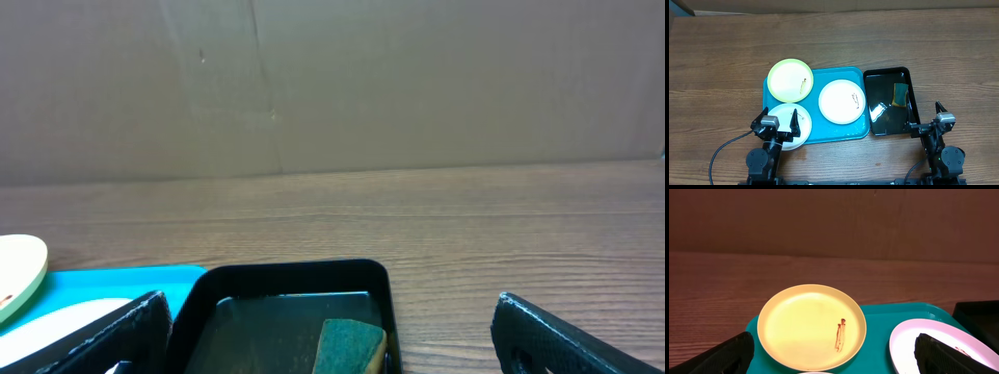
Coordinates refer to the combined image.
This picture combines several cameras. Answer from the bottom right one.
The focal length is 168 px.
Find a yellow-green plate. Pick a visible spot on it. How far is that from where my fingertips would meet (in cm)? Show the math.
Where the fingertips would meet: at (833, 341), depth ≈ 9.5 cm
Yellow-green plate: at (812, 325), depth ≈ 30.7 cm
Ahead = object depth − fingertip depth = 30.7 − 9.5 = 21.2 cm
Right of the fingertips ≈ -4.1 cm
Down from the fingertips ≈ 4.6 cm
Straight-line distance = √(ahead² + right² + down²) = √(21.2² + (-4.1)² + 4.6²) = 22.1 cm
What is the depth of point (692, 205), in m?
0.480
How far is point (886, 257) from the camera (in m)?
0.638
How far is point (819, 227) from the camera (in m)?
0.547
